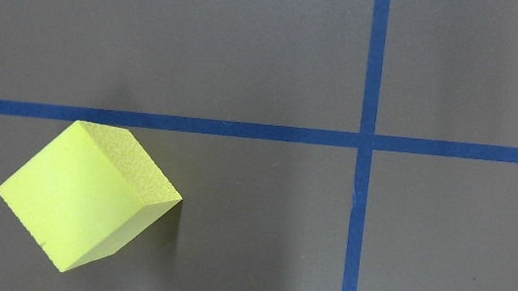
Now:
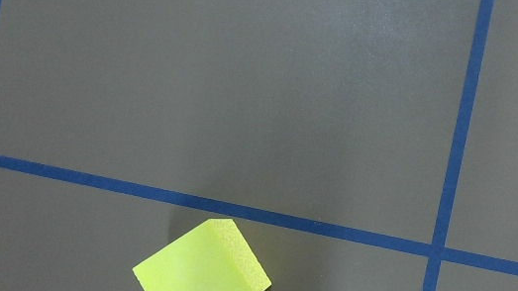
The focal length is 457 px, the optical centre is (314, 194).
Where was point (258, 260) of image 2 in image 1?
[164, 174]
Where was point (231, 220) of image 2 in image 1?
[125, 129]
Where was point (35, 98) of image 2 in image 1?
out of view
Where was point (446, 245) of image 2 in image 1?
[376, 133]
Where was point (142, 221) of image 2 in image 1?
[25, 143]
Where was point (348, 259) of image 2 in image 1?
[266, 161]
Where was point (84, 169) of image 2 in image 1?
out of view
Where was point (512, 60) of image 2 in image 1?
out of view
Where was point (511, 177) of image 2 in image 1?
[444, 44]
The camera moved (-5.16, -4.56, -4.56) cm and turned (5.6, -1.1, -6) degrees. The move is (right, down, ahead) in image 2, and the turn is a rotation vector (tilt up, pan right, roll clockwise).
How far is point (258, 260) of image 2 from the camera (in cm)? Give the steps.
Same point in image 1: (164, 174)
Lens distortion: small
Corrected for the turn = (164, 174) rotated by (-5.6, 1.1, 6) degrees = (174, 204)
Shift in x = 174 - 258 = -84 px
Pixels from centre = 174 - 314 = -140 px
Depth = (focal length * move right - pixels from centre * move ahead) / shift = (457 * (-5.16) - (-140) * (-4.56)) / (-84) = (-2358.12 - 638.4) / (-84) = -2996.52 / (-84) = 35.7 cm
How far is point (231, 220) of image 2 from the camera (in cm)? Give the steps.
Same point in image 1: (125, 129)
Lens distortion: small
Corrected for the turn = (125, 129) rotated by (-5.6, 1.1, 6) degrees = (143, 156)
Shift in x = 143 - 231 = -88 px
Pixels from centre = 143 - 314 = -171 px
Depth = (focal length * move right - pixels from centre * move ahead) / shift = (457 * (-5.16) - (-171) * (-4.56)) / (-88) = (-2358.12 - 779.76) / (-88) = -3137.88 / (-88) = 35.7 cm
